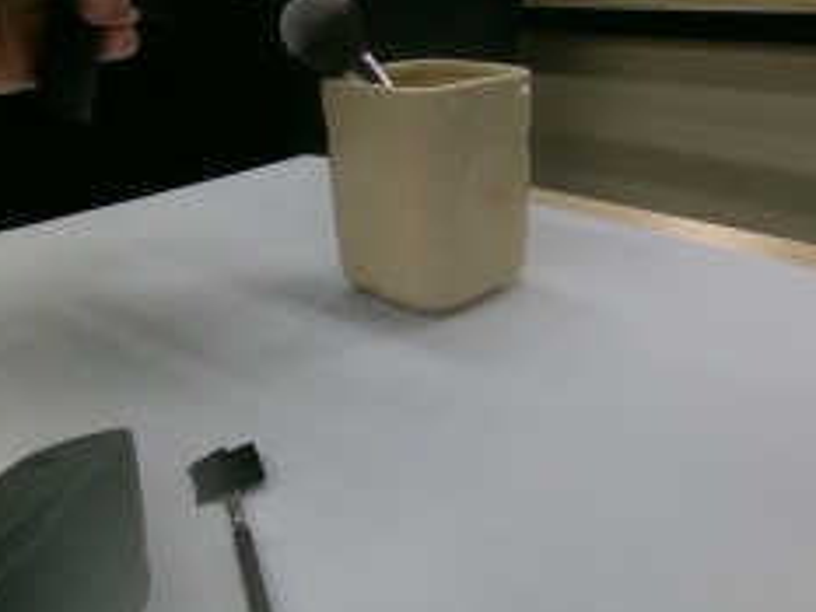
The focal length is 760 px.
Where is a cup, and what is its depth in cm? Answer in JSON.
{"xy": [429, 134], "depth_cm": 33.1}
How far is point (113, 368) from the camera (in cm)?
34.9
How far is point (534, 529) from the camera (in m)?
0.240
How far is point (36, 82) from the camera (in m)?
0.357
